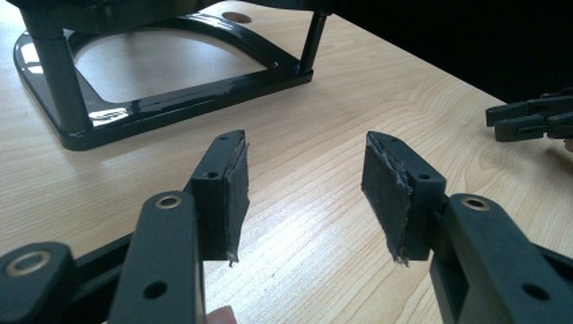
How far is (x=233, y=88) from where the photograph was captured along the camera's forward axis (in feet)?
0.950

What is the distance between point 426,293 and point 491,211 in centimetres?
14.2

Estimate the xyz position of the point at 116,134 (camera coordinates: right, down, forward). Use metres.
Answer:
(-0.127, -0.021, 0.217)

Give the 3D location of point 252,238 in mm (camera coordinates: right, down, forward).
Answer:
(-22, 48, 186)

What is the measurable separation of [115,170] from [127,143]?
1.14 inches

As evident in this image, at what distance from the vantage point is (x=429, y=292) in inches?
7.28

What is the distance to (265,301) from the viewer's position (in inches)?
6.24

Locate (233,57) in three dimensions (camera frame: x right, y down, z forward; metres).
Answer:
(-0.067, -0.131, 0.365)

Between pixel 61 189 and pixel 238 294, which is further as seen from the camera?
pixel 61 189

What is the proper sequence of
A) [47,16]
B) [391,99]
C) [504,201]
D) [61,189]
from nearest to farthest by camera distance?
[47,16]
[61,189]
[504,201]
[391,99]

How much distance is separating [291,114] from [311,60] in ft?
0.295

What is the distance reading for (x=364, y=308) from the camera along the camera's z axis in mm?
168

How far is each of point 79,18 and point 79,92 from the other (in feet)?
0.171

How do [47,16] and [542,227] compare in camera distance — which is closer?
[47,16]

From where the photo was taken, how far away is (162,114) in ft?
0.785

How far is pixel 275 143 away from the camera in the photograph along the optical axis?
0.851ft

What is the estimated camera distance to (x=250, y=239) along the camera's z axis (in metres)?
0.184

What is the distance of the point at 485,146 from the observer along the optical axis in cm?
34.6

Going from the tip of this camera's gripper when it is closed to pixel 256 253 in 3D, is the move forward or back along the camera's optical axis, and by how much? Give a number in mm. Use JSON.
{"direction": "forward", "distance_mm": 71}

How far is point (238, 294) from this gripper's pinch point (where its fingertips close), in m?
0.097

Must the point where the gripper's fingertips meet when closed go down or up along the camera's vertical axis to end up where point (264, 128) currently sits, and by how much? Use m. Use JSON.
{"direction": "up", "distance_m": 0.026}

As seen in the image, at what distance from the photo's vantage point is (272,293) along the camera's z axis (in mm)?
163

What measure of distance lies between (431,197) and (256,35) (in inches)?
14.83

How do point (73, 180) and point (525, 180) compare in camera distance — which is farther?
point (525, 180)

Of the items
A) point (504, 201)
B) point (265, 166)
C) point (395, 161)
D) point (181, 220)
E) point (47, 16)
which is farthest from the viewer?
point (504, 201)

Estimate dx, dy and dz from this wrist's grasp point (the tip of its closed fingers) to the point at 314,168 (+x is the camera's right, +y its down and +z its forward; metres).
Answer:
(0.018, 0.009, 0.139)

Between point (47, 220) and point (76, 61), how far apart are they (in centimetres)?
19.2
